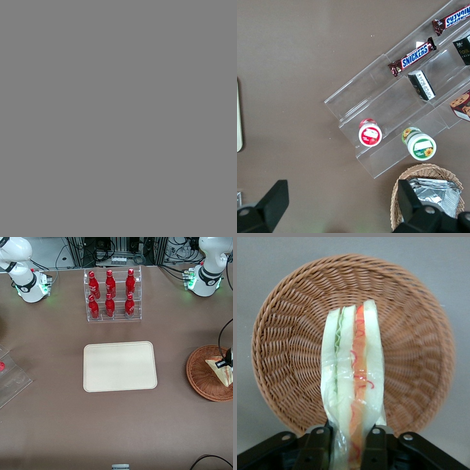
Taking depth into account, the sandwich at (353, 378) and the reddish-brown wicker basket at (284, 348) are twenty-two centimetres apart.
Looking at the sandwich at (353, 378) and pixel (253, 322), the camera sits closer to the sandwich at (353, 378).
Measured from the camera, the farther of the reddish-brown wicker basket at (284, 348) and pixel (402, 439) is the reddish-brown wicker basket at (284, 348).
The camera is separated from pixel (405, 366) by thirty centimetres.
